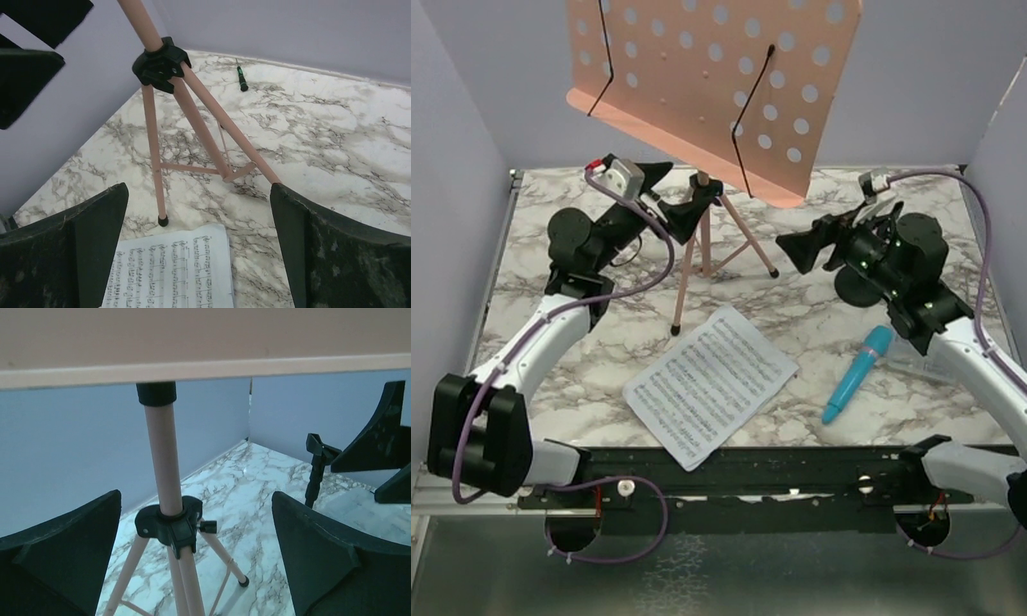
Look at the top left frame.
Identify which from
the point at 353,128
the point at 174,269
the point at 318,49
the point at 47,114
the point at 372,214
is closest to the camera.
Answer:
the point at 372,214

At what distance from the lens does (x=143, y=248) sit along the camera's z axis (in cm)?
46.9

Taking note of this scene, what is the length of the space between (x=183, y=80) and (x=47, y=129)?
0.589m

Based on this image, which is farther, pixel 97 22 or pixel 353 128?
pixel 97 22

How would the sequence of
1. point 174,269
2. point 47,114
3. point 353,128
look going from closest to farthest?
point 174,269 → point 353,128 → point 47,114

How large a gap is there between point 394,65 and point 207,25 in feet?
1.556

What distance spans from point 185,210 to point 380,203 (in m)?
0.327

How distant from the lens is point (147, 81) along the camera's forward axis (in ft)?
0.871

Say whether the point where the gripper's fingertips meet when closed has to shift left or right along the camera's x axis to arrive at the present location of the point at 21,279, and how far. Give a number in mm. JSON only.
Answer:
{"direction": "left", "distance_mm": 43}

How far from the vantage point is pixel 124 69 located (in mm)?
786

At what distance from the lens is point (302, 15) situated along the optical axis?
520 mm

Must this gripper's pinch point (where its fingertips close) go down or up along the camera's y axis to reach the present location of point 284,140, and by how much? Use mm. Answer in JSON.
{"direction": "up", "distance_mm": 50}

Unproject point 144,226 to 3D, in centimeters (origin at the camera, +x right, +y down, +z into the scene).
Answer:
(-12.7, 14.1, 50.4)

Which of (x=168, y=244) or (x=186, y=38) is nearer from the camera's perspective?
(x=168, y=244)

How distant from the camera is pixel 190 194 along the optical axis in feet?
1.665

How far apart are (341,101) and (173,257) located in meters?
0.448

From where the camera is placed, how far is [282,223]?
0.125m

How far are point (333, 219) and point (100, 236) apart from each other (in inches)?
3.77

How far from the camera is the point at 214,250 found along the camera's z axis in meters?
0.418

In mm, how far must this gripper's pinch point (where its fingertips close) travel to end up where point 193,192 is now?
365

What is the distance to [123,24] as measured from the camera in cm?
73.8

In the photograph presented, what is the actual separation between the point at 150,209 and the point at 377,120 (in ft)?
1.550

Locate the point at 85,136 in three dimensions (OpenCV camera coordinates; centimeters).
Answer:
(-37.4, -6.0, 77.0)

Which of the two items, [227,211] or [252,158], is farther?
[227,211]

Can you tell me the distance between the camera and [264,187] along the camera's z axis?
1.517 feet

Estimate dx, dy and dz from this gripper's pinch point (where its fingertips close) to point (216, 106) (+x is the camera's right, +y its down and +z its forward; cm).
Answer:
(1.6, -7.6, 13.6)

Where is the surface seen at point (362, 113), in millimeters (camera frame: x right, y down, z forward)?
(298, -82, 479)
